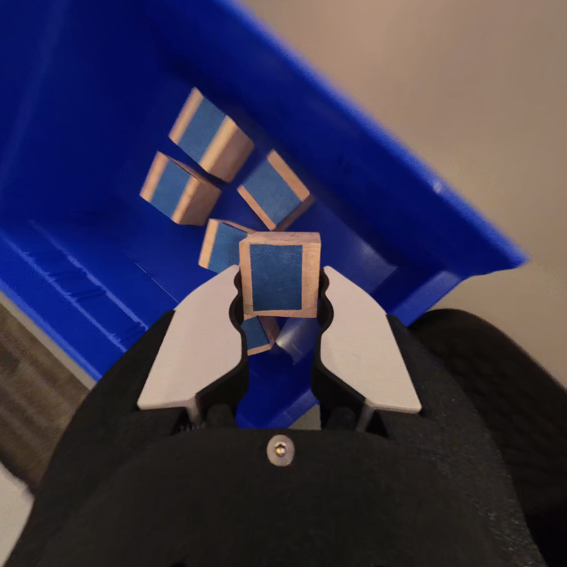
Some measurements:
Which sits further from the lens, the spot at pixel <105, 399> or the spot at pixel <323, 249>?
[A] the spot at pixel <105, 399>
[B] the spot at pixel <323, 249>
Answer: B
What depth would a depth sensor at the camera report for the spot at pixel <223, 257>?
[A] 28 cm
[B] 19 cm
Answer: B
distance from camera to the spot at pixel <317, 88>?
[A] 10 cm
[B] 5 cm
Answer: A
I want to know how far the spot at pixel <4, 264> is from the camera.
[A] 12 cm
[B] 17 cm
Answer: B
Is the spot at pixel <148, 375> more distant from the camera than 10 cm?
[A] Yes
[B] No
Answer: B
